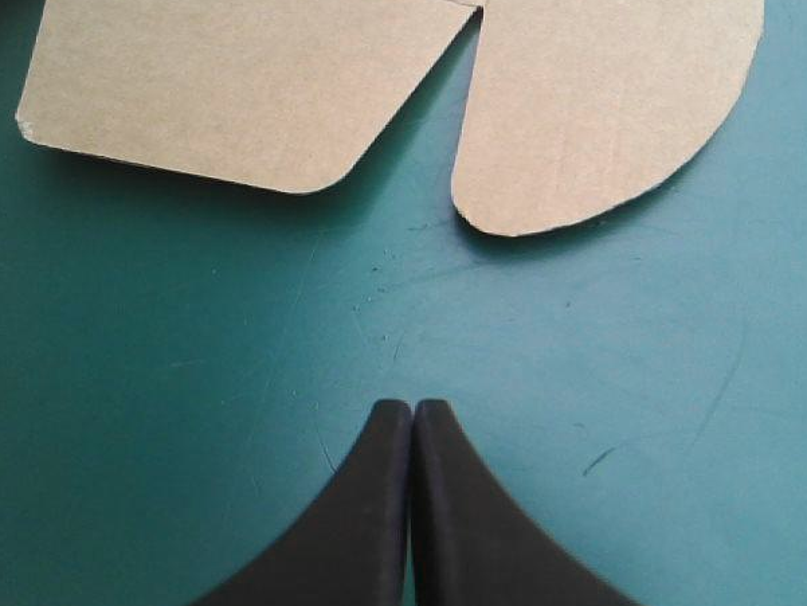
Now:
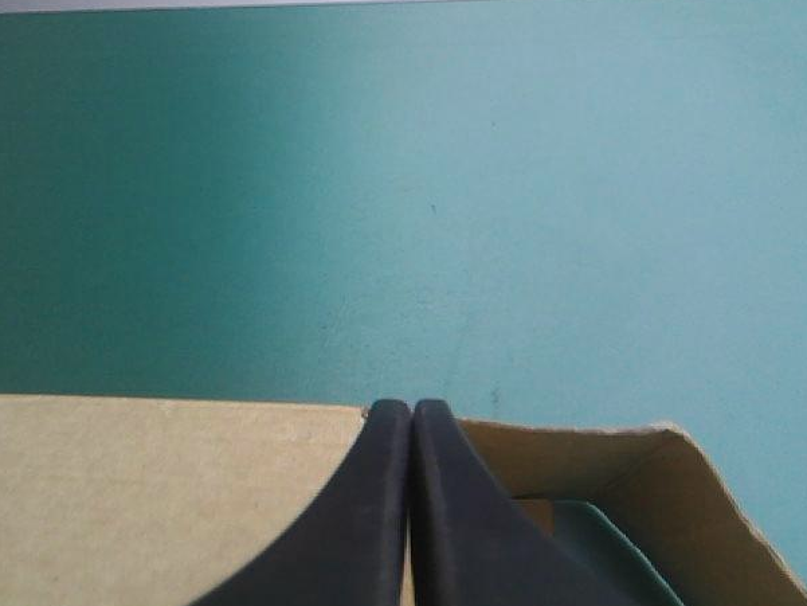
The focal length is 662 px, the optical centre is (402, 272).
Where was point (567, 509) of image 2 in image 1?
out of view
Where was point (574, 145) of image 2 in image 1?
out of view
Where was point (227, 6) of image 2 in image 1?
out of view
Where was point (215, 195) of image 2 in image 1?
out of view
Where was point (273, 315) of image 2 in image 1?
out of view
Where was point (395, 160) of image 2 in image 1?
out of view
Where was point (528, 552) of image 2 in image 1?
on the gripper
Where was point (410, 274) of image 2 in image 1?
out of view
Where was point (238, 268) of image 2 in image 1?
out of view
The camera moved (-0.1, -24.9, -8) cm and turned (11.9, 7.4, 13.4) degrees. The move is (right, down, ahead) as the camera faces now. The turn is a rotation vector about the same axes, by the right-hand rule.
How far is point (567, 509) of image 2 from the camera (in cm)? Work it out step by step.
Match in image 1: out of view, so can't triangulate
Depth ~ 36.5 cm
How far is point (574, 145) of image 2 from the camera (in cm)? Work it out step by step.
Match in image 1: out of view, so can't triangulate
Depth ~ 49.3 cm
